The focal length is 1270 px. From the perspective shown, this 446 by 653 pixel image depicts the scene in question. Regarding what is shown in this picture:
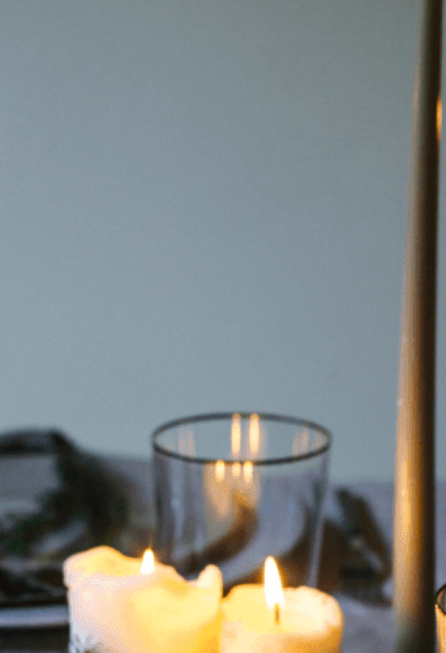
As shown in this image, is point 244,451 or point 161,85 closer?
point 244,451

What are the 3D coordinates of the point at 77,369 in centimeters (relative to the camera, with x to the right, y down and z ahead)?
(-21, 6, 188)

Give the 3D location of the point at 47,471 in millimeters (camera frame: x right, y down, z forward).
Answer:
(-143, 117, 1028)

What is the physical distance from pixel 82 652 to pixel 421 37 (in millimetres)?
322

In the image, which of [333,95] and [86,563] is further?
[333,95]

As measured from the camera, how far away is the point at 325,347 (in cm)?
189

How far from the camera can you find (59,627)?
73cm

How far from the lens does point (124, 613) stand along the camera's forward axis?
58 centimetres

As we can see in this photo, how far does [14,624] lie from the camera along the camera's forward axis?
0.72 metres

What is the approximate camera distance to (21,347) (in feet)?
6.15

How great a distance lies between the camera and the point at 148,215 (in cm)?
185

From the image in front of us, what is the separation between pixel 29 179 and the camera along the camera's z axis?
184cm

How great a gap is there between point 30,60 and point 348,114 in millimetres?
448

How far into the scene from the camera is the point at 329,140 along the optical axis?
6.02 feet

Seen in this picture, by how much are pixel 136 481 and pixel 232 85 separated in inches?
37.3

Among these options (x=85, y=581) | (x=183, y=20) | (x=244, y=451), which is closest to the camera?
(x=85, y=581)

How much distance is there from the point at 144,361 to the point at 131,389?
0.05 metres

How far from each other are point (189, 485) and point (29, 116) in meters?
1.28

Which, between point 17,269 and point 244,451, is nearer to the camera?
point 244,451

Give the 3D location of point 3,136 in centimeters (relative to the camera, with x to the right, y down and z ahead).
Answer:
(-31, -27, 184)

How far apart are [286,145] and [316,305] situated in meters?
0.23

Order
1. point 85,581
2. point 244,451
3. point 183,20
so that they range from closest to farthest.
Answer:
point 85,581
point 244,451
point 183,20

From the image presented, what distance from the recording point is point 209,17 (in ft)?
5.94
